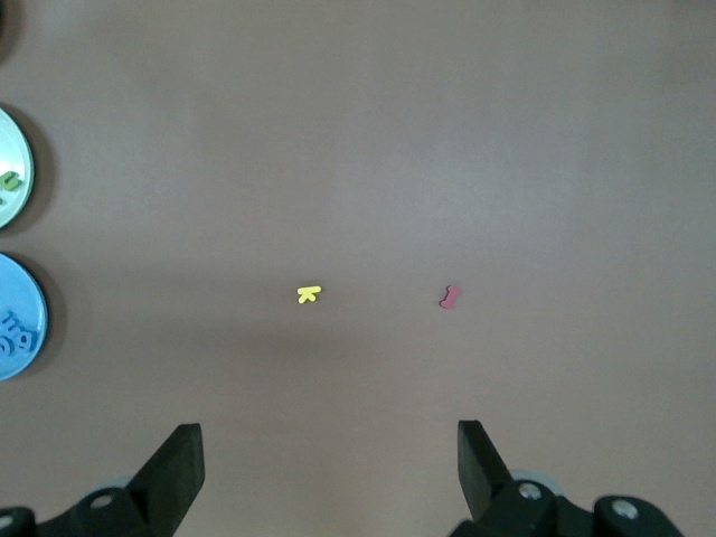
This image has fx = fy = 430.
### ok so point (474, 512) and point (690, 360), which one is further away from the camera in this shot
point (690, 360)

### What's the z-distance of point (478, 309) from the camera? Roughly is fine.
~62 cm

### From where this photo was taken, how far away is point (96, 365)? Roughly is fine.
~65 cm

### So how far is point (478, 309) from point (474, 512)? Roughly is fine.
~50 cm

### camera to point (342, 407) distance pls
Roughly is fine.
~64 cm

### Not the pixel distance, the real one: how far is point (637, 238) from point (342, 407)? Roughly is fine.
~48 cm

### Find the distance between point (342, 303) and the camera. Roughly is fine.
~62 cm

